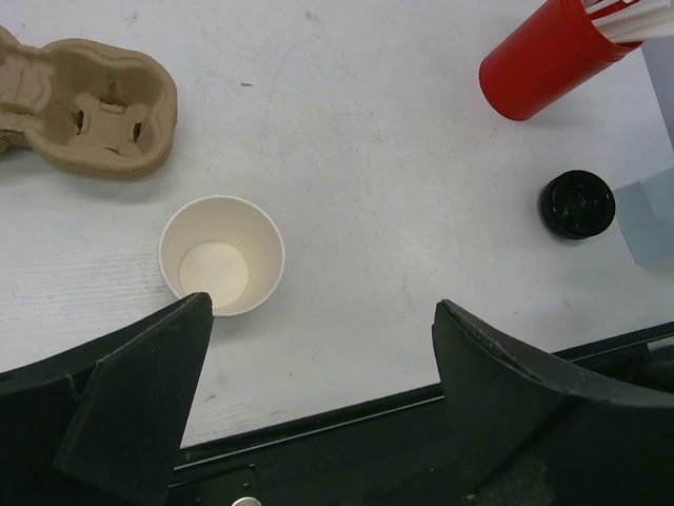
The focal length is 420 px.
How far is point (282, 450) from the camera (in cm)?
38.0
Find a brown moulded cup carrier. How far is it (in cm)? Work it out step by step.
Position in the image: (96, 105)
Edge pixels: (73, 172), (93, 41)
Size in the image = sqrt((93 - 73)^2 + (172 - 41)^2) = 133 px
Actual size ≈ 10.8 cm
Depth = focal length * actual size / size in the image = 420 * 10.8 / 133 = 34.1 cm
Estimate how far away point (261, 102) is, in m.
0.441
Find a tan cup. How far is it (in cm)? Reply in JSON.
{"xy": [222, 256], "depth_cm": 39.5}
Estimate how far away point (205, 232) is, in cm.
36.6
